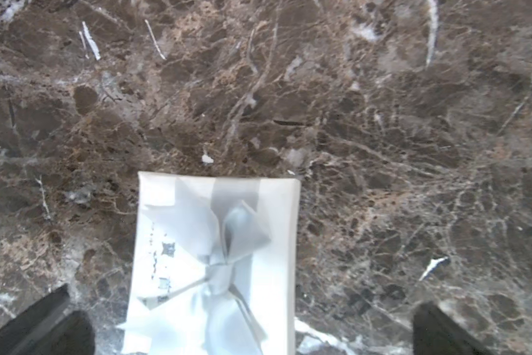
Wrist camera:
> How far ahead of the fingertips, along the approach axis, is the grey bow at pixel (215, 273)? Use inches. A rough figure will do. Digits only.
2
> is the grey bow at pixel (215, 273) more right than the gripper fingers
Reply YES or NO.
NO
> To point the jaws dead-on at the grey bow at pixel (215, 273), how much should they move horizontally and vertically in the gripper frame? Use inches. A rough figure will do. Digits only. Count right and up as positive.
(-1, -1)
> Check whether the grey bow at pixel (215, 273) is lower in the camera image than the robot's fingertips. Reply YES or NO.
NO
